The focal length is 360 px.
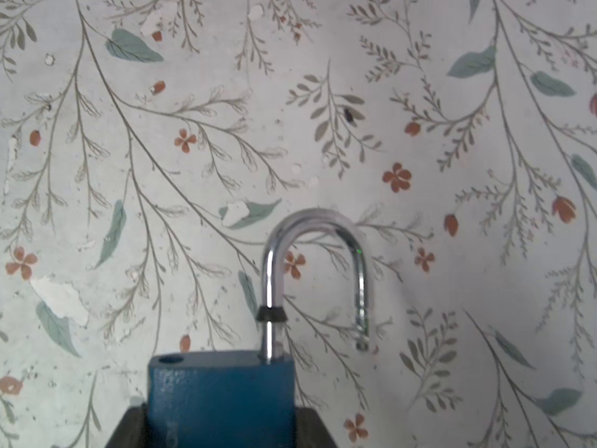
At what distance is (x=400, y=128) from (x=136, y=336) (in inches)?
7.34

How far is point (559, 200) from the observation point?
10.07 inches

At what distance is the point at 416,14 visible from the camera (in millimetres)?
250

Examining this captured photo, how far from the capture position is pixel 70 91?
6.90 inches

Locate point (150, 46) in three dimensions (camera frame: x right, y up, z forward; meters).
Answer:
(-0.086, 0.095, 0.193)

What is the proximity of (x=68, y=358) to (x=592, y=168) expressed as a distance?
32.3cm

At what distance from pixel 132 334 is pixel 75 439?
51mm

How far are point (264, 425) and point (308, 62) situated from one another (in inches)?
7.54

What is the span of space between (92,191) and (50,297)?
0.179 feet

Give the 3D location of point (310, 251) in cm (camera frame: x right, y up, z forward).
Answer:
(0.4, -1.4, 20.3)

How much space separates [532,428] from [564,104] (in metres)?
0.185

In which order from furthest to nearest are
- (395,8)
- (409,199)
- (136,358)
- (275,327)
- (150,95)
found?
(395,8) > (409,199) > (150,95) > (136,358) > (275,327)

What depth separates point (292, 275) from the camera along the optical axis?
197 millimetres

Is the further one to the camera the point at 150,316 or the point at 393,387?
the point at 393,387

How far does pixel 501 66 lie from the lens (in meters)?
0.261

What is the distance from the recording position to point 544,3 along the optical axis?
281mm

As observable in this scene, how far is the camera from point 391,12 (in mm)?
244

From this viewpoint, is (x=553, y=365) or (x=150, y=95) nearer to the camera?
(x=150, y=95)

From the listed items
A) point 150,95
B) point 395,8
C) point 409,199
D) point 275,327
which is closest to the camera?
point 275,327

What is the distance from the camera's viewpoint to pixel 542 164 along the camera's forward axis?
0.257 metres

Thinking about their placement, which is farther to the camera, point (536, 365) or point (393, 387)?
point (536, 365)

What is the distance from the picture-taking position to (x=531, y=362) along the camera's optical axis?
9.10 inches

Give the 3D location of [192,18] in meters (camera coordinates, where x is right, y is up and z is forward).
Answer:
(-0.063, 0.114, 0.204)
